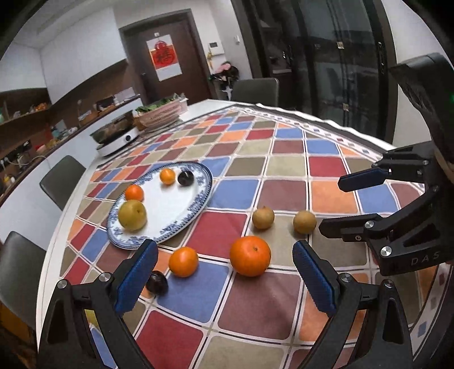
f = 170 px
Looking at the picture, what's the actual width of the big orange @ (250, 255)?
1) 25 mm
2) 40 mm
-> 2
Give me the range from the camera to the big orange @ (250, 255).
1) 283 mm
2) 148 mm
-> 2
